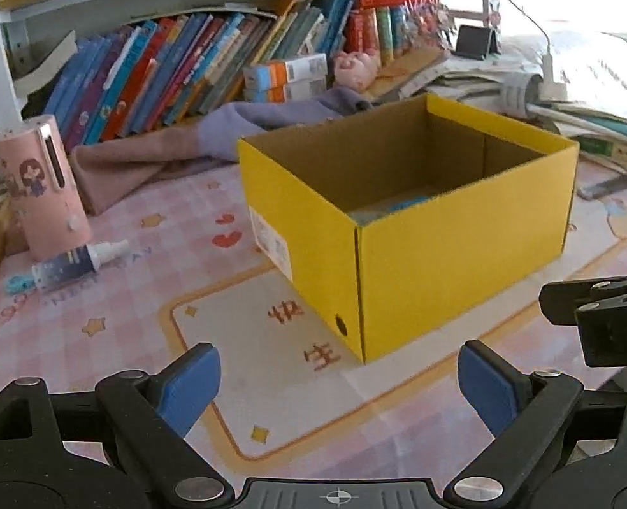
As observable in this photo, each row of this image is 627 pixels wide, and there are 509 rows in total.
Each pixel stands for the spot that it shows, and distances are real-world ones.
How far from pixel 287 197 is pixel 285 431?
0.182 m

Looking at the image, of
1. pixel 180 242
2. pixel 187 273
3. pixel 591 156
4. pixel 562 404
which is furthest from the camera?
pixel 591 156

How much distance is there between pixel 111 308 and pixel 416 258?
299 mm

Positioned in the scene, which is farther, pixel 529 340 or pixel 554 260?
pixel 554 260

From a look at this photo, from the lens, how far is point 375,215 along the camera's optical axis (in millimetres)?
537

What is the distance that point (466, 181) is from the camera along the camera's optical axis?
522 millimetres

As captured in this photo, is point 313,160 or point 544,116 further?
point 544,116

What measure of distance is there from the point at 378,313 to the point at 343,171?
235 millimetres

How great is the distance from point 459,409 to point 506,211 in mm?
156

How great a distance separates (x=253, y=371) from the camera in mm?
357

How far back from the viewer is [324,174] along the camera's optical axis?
0.511m

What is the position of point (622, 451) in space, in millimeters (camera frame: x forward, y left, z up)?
(61, -49, -33)

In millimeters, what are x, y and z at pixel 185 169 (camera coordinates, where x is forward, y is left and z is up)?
(696, 195, 128)

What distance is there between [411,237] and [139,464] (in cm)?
26.1

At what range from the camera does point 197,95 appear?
80.7cm

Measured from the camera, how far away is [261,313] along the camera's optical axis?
0.414 meters

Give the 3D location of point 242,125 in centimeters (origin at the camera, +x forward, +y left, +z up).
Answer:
(72.4, 11.3, 20.2)

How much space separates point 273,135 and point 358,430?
11.53 inches

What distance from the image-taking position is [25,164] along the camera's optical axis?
1.502ft

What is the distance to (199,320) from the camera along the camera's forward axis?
0.415 metres

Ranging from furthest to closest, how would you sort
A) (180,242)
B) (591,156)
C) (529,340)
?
(591,156)
(180,242)
(529,340)

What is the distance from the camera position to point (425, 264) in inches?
12.93

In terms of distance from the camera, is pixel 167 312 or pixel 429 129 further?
pixel 429 129
